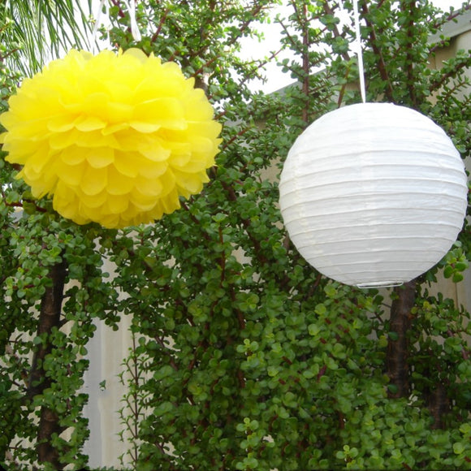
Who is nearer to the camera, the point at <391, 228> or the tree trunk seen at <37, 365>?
point at <391, 228>
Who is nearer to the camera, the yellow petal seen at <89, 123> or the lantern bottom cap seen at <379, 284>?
yellow petal
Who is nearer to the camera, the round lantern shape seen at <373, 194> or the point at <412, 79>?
round lantern shape seen at <373, 194>
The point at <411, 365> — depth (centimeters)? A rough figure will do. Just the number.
236
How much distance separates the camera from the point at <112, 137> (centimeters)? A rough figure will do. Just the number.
144
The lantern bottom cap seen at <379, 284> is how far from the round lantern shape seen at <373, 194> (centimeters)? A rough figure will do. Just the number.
24
